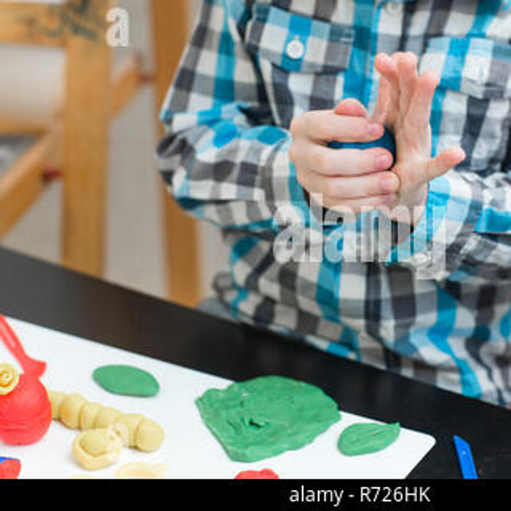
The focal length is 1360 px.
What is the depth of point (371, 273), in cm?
110.3
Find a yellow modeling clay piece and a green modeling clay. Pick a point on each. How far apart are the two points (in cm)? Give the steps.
Yellow modeling clay piece: pixel (106, 419), depth ≈ 90.3 cm
Green modeling clay: pixel (265, 415), depth ≈ 93.3 cm
Gap across the image ≈ 10.4 cm
Depth gap = 93.3 − 90.3 = 3.0 cm
Total distance = √(gap across the image² + depth gap²) = √(10.4² + 3.0²) = 10.8 cm
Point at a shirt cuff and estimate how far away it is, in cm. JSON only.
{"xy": [441, 229], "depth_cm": 100.4}
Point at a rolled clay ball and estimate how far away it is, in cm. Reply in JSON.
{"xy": [98, 447], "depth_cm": 86.5}
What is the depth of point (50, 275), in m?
1.14
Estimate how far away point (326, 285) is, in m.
1.11
